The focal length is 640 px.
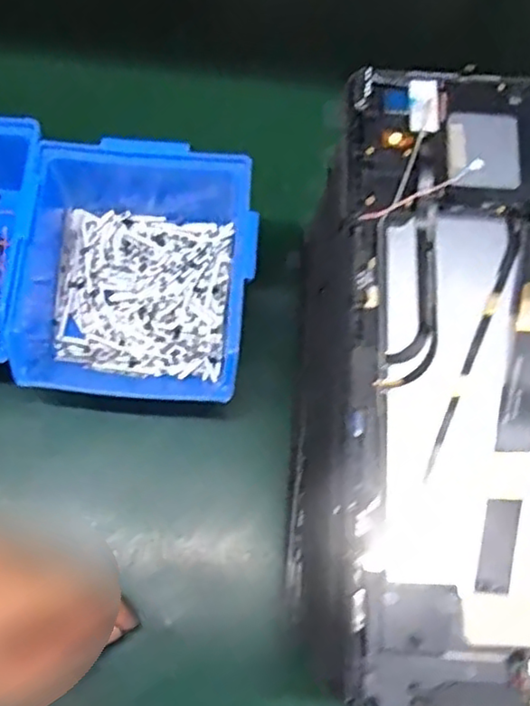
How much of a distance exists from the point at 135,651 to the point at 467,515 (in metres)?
0.215

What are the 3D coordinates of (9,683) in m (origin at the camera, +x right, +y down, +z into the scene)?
(-0.128, 0.165, 0.293)

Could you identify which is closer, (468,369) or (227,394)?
(468,369)

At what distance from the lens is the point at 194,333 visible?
0.397m

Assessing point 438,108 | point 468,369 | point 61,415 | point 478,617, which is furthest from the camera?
point 61,415

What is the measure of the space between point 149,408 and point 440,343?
0.657 ft

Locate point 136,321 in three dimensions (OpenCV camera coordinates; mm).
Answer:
(-81, -19, 401)

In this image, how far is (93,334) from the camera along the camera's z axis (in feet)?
1.301

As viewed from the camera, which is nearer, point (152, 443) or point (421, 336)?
point (421, 336)

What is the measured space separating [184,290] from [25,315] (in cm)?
10.0

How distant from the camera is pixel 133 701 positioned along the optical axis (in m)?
0.332

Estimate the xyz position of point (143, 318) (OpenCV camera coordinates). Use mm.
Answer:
(-76, -21, 402)

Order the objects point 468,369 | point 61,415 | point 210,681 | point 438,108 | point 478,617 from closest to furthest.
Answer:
point 478,617
point 468,369
point 438,108
point 210,681
point 61,415

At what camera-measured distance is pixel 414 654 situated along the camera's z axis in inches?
8.08

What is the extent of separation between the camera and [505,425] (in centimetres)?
23.7

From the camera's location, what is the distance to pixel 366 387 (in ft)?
0.773

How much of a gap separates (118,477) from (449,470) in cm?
22.3

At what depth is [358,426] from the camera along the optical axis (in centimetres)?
23.2

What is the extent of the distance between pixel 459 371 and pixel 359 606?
0.305 feet

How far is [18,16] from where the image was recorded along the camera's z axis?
0.811 metres

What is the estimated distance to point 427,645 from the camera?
206 mm

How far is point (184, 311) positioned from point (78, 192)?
100 mm

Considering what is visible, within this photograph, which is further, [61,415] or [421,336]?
[61,415]
